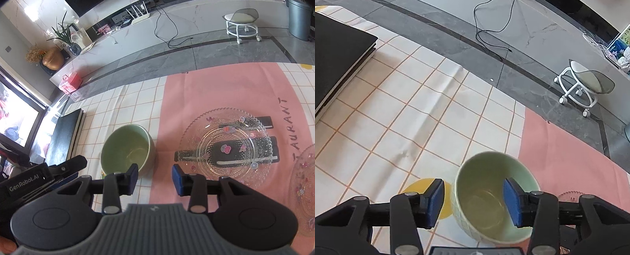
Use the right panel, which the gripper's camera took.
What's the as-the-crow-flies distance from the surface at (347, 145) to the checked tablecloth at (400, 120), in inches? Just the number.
2.9
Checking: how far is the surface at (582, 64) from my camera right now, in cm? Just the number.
134.8
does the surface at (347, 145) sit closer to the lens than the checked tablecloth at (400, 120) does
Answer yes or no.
yes
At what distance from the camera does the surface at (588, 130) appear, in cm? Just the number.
122.6
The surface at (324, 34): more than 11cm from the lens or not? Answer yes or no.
yes
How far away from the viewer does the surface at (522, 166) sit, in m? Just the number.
0.242
